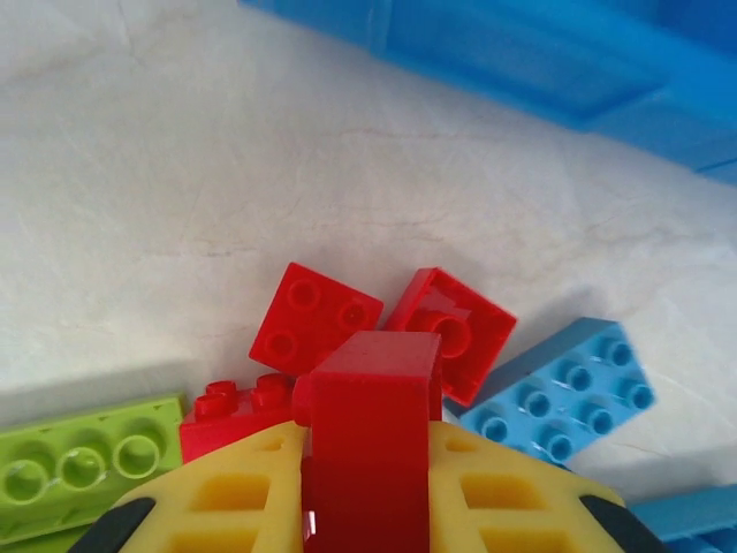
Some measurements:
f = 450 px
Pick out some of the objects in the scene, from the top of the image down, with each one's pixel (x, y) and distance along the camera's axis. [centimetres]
blue plastic bin: [658, 76]; 11.1 cm
blue toy brick: [584, 381]; 14.6 cm
green toy brick: [58, 475]; 13.1 cm
blue toy brick: [709, 515]; 15.5 cm

